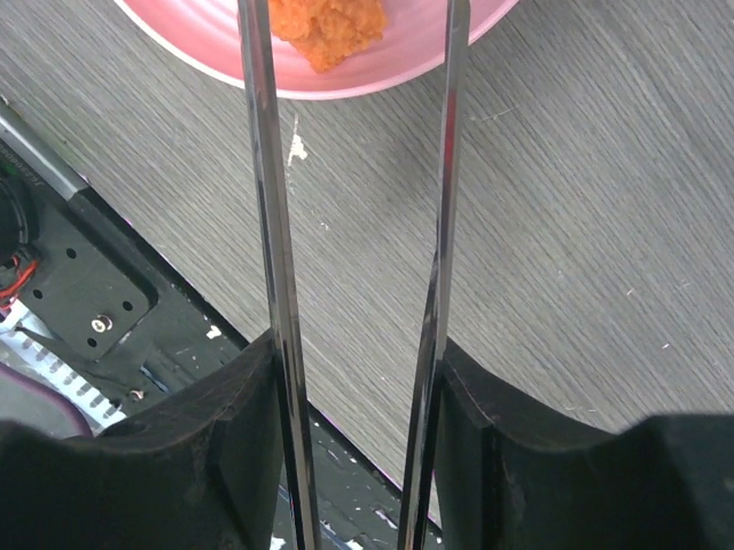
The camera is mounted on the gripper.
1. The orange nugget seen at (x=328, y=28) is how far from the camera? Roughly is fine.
Approximately 17 centimeters.
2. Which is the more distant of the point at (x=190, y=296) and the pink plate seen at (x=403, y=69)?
The point at (x=190, y=296), by depth.
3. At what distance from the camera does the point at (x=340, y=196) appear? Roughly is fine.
Looks like 23 centimeters.
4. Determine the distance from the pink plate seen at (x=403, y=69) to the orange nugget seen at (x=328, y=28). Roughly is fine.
They're about 3 centimeters apart.
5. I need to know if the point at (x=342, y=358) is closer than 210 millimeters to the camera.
No
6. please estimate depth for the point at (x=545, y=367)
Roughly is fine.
Around 25 centimeters.
